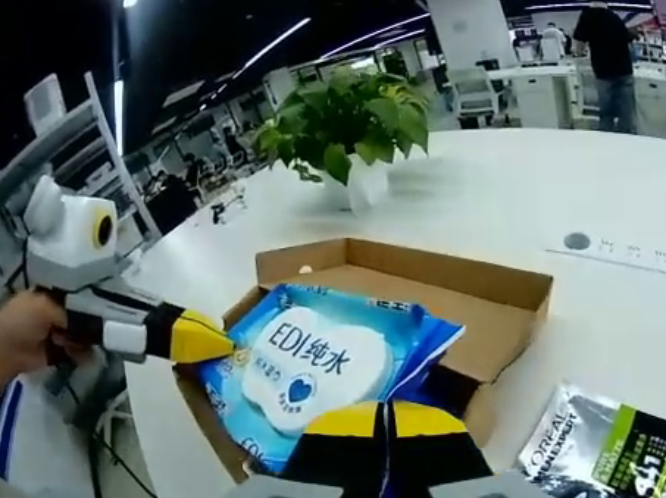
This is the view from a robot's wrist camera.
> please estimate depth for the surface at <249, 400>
0.159 m
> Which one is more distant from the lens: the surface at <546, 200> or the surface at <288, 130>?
The surface at <288, 130>
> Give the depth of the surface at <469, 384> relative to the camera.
0.168 m
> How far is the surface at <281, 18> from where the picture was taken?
4.056 m
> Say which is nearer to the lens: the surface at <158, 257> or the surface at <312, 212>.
The surface at <312, 212>
